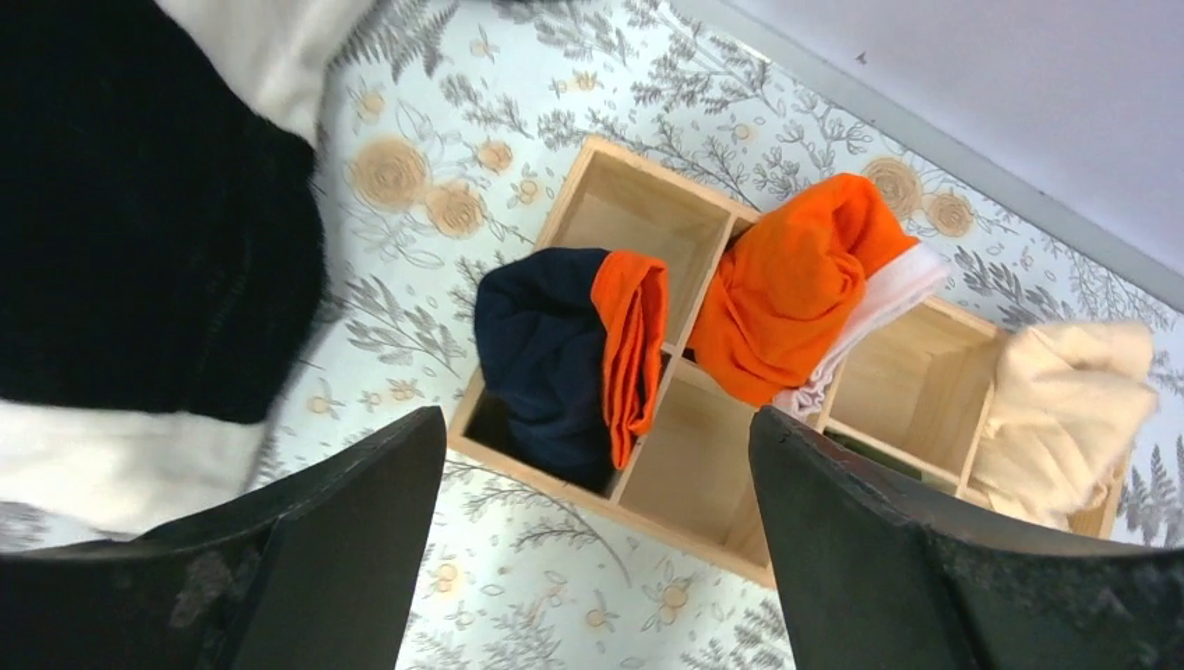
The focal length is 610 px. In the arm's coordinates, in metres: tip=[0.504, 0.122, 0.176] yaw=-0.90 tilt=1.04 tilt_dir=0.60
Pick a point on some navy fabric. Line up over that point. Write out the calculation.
Navy fabric: pixel (536, 320)
Spot straight below the gripper: (567, 425)
Error right in the image ~ -0.012 m
Error up in the image ~ 0.041 m
Image right, in the arm's axes = (cos(yaw), sin(yaw)) = (cos(-0.90), sin(-0.90)) = (0.622, -0.783)
Image up, in the arm's axes = (-sin(yaw), cos(yaw)) = (0.783, 0.622)
Move = error right * image right + error up * image up = -0.012 * (0.622, -0.783) + 0.041 * (0.783, 0.622) = (0.025, 0.035) m
Goal = tip + move = (0.504, 0.122) + (0.025, 0.035) = (0.529, 0.157) m
Distance to move = sqrt(0.025**2 + 0.035**2) = 0.043 m
Lined up before moving (within 0.02 m)? 0.043 >= 0.02, so no
